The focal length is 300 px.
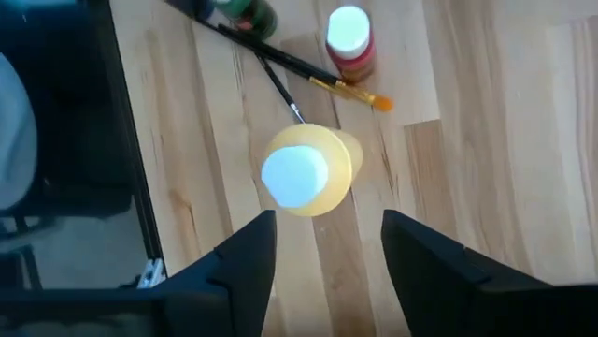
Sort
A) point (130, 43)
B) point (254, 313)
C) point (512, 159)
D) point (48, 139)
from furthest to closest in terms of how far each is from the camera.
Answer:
1. point (48, 139)
2. point (130, 43)
3. point (512, 159)
4. point (254, 313)

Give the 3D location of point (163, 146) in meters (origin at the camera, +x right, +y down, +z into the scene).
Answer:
(-0.158, -0.026, 0.337)

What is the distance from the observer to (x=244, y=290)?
6.5cm

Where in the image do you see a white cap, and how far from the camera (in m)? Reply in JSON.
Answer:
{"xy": [308, 173], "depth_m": 0.133}

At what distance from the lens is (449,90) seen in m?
0.265

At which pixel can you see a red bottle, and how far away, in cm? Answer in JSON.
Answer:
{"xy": [350, 42], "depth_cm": 18.5}

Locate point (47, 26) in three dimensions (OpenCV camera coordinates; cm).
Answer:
(-30.9, -17.0, 35.8)

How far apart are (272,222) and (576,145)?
282 millimetres

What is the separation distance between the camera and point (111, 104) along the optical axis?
0.348 meters

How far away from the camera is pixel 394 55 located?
273 millimetres

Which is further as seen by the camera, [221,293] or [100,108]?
[100,108]

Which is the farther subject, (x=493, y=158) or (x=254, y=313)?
(x=493, y=158)

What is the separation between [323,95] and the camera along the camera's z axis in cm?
29.1

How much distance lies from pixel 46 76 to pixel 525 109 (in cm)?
52.3

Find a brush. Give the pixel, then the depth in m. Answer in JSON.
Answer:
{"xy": [308, 70], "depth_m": 0.287}

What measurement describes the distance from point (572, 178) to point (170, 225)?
0.394 m

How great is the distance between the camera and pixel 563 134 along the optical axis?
249mm

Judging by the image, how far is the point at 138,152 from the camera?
0.346 meters

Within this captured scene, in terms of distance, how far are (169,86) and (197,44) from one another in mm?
55

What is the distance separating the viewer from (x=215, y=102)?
31.7cm
